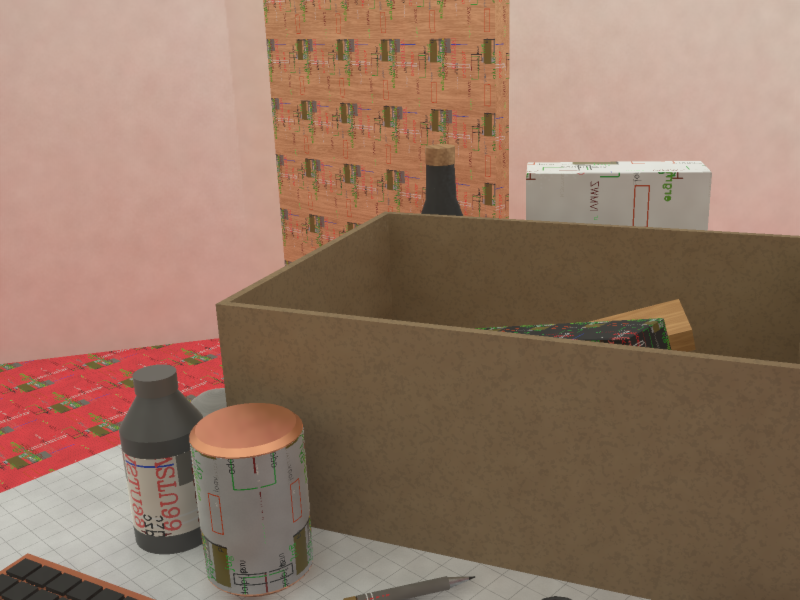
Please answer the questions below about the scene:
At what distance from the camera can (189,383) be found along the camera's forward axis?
2.88 metres

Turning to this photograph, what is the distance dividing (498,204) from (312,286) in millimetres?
1512

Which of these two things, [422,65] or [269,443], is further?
[422,65]

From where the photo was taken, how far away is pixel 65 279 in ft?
10.08

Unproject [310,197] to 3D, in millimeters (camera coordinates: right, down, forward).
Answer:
(-274, -314, 2689)

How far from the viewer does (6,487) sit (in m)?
2.29

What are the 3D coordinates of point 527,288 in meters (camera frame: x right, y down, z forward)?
(0.123, -0.011, 0.846)

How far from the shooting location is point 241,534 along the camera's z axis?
1.840ft

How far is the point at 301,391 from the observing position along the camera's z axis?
2.037 ft

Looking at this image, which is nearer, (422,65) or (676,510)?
(676,510)

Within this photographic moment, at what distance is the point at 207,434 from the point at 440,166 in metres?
0.41

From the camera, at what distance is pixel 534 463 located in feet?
1.86

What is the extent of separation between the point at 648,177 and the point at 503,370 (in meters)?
0.36

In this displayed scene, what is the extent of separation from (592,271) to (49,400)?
239.1cm

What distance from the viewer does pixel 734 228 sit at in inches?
144.46

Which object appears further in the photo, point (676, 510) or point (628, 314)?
point (628, 314)

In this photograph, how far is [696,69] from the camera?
11.188ft
